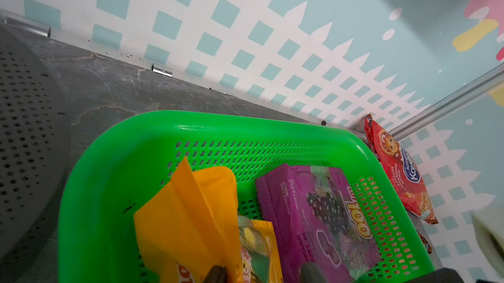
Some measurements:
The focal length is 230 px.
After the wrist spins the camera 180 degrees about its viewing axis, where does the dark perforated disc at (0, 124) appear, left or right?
right
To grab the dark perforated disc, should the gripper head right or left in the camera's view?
left
